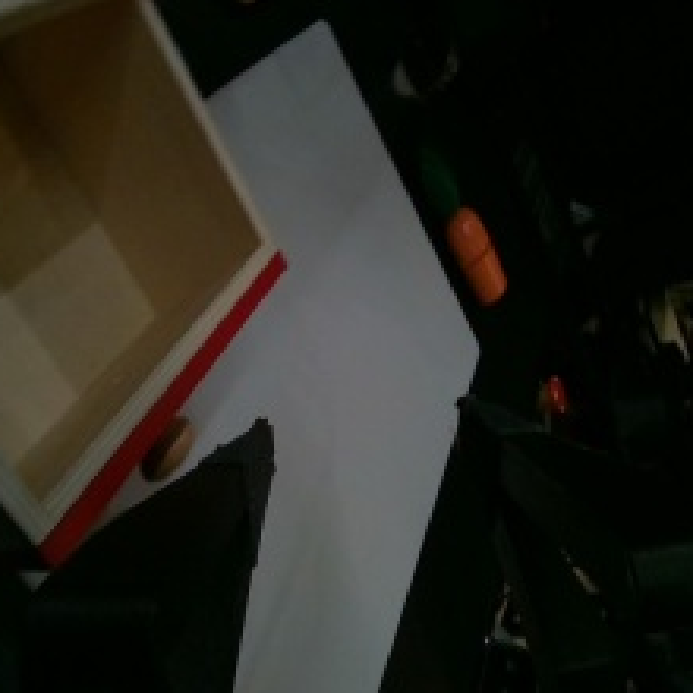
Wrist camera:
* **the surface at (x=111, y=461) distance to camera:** 13.2 centimetres.
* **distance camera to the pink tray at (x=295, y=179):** Pink tray not found.
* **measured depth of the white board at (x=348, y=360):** 33.6 centimetres.
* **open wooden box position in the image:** (x=83, y=266)
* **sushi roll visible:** False.
